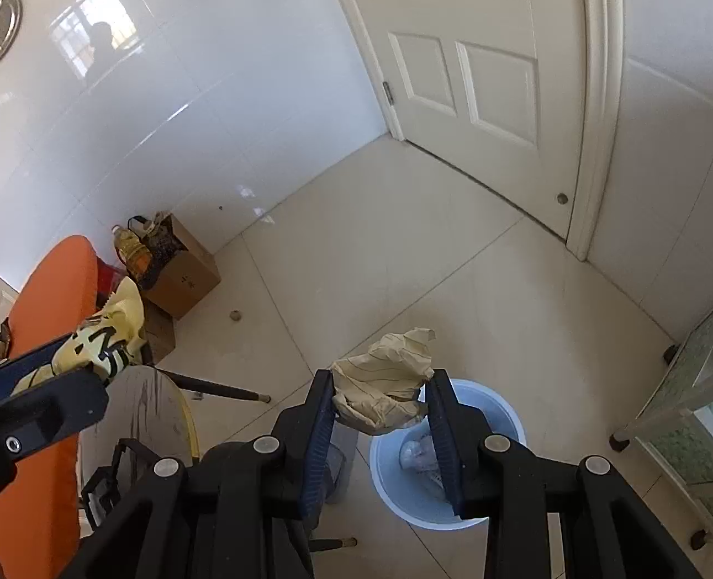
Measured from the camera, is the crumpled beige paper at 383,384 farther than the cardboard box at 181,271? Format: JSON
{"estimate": false}

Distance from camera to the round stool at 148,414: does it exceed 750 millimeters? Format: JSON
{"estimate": false}

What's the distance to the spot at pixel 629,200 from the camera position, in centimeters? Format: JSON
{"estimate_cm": 56.1}

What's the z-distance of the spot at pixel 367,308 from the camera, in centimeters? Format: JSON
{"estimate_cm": 102.1}

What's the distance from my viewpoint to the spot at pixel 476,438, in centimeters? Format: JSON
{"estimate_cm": 8.0}

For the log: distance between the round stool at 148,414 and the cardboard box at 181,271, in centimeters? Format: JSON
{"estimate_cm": 82.6}

